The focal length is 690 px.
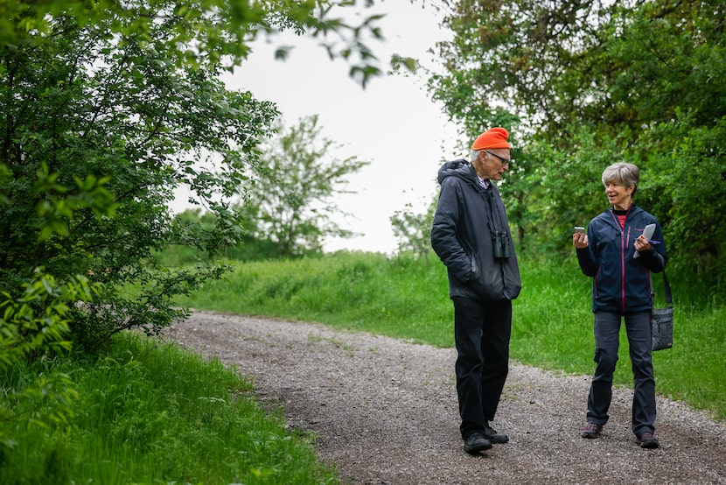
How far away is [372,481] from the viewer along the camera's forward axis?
4.53m

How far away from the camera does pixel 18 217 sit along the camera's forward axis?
5.13m

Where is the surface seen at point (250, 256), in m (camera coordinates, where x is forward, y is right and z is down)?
(33.56, -5.49, 0.70)

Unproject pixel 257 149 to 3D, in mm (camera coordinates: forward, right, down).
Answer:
(6602, -1013, -895)

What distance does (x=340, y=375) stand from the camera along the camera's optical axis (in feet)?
27.0

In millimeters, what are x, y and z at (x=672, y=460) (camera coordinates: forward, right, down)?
(5027, 2262, 1597)

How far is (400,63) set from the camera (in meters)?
2.84

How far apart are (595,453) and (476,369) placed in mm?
1110

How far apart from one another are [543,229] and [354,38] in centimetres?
1433

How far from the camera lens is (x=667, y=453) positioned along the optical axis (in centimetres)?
520

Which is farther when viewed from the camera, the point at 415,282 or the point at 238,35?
the point at 415,282

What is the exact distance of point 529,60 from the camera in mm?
15883

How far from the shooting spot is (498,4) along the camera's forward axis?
15391 mm

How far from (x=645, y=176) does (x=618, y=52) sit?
2191 millimetres

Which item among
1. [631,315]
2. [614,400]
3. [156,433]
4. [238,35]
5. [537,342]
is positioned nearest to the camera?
[238,35]

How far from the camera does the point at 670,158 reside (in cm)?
1106

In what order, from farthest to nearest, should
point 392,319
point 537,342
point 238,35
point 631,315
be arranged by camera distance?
point 392,319
point 537,342
point 631,315
point 238,35

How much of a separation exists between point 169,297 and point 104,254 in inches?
31.0

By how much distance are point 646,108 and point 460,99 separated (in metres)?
6.13

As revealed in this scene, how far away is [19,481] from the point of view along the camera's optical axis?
3373 millimetres

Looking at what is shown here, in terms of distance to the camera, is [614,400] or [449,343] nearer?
[614,400]

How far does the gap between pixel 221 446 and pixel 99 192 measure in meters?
2.84
